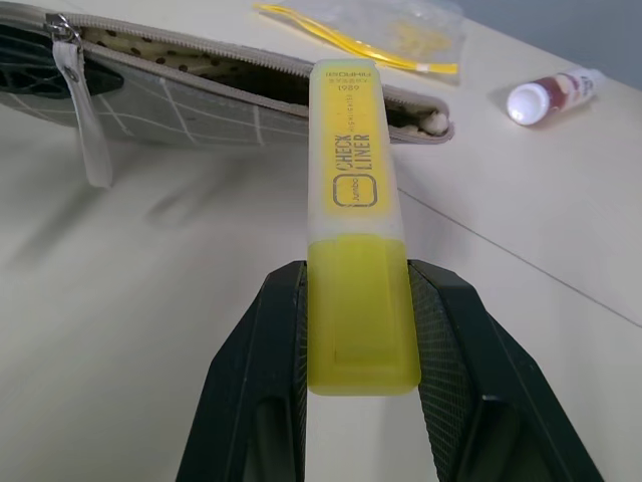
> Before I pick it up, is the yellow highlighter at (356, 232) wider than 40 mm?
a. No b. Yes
a.
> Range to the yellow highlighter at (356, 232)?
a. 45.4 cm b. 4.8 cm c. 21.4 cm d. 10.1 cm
d.
